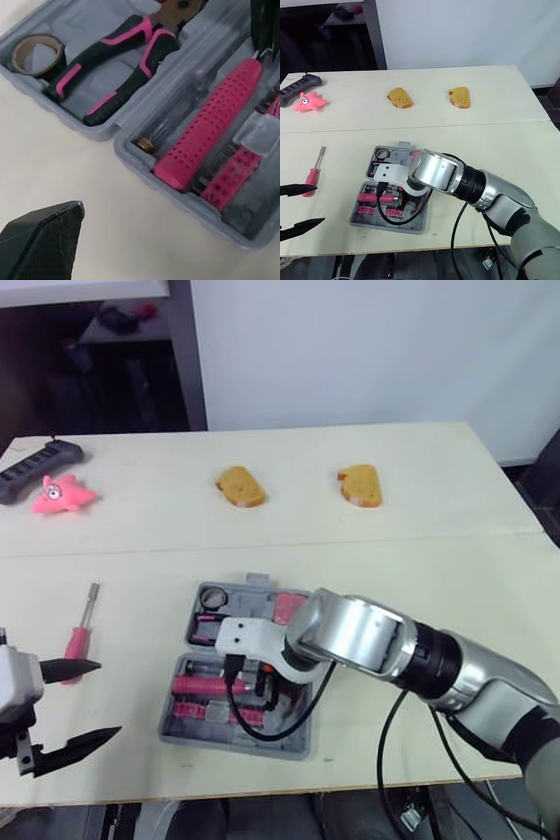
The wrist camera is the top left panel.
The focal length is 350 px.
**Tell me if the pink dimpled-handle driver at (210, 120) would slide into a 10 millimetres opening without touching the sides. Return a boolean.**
False

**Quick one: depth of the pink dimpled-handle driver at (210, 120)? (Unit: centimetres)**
23.7

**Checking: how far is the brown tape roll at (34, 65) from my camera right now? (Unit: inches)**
10.5

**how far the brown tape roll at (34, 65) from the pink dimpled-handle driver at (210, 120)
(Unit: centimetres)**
14.4

